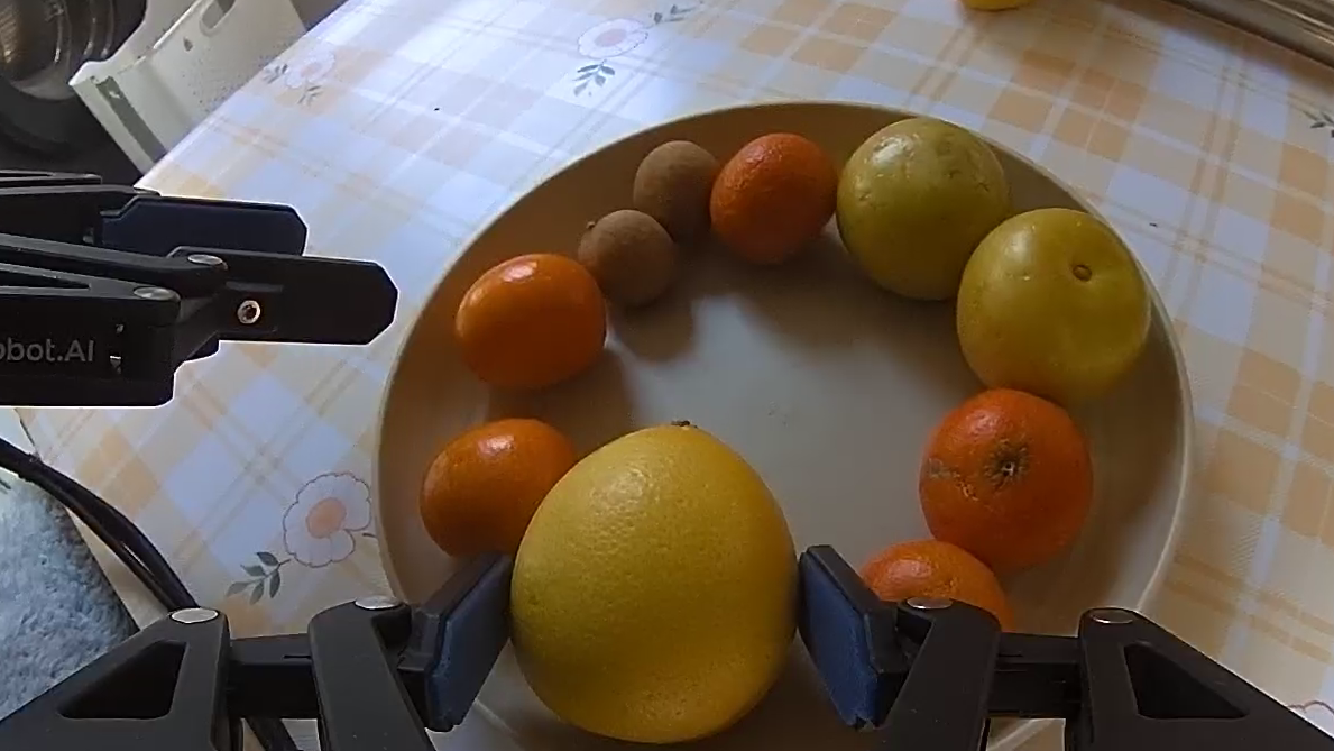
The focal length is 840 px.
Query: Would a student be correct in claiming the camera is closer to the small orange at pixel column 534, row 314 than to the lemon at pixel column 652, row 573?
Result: no
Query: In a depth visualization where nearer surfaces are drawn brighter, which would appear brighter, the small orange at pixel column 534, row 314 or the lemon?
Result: the lemon
